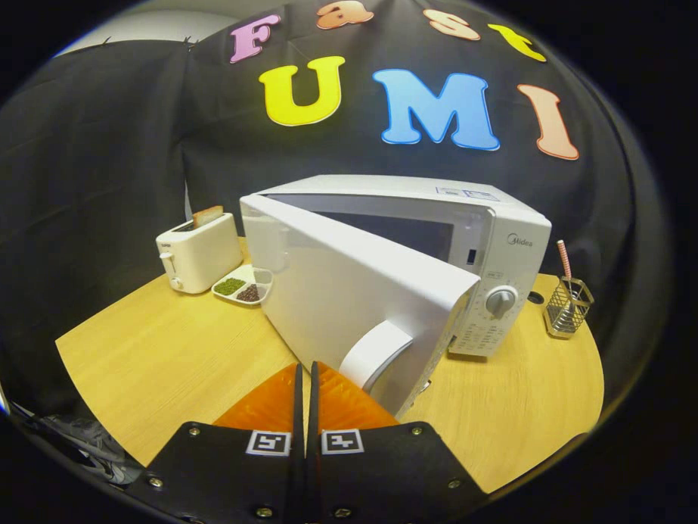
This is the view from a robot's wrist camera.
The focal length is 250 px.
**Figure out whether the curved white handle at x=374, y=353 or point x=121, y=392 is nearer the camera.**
the curved white handle at x=374, y=353

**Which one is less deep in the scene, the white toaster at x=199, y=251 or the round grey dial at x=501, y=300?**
the round grey dial

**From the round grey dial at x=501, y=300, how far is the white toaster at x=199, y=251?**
572mm

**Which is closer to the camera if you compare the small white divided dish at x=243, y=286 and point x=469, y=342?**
point x=469, y=342

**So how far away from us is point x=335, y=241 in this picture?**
166mm

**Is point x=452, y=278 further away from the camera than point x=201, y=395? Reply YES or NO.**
NO

